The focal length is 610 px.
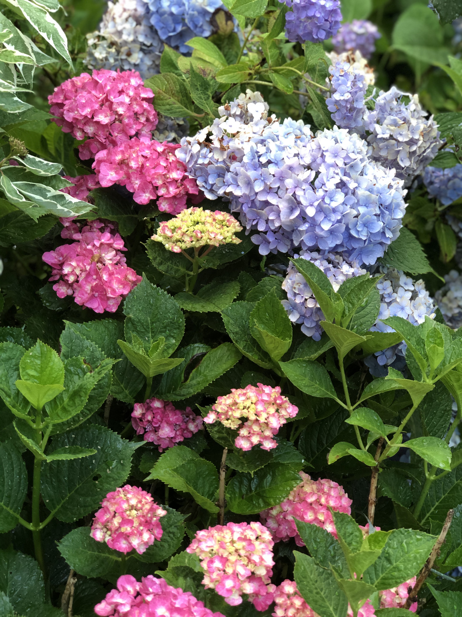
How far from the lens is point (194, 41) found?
1224 millimetres

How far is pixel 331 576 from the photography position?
67 centimetres

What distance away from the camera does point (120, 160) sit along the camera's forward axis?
105 centimetres

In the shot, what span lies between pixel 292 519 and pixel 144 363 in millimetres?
285

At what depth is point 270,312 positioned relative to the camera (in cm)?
91

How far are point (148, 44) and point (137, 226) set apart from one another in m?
0.49

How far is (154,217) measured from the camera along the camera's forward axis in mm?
1138

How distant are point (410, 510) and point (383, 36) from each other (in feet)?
7.52

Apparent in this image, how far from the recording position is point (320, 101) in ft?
3.92

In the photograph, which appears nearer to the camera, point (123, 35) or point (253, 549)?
point (253, 549)

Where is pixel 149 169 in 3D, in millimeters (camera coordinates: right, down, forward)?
(-137, -236, 1041)

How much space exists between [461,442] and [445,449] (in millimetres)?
337

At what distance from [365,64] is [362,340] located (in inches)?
41.6

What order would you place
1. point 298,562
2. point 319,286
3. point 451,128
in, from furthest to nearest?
point 451,128 → point 319,286 → point 298,562

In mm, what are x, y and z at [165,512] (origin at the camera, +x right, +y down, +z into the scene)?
(-77, 241, 727)

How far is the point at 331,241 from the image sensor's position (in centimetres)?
98

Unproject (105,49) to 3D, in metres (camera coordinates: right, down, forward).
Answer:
(-0.28, -0.58, 1.37)

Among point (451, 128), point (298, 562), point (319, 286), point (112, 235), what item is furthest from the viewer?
point (451, 128)

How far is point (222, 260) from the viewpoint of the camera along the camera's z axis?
3.36 feet

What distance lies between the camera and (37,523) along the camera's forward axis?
30.6 inches

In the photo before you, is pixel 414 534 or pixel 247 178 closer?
pixel 414 534

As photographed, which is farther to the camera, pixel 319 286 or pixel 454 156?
pixel 454 156

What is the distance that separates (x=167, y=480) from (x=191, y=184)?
524 mm
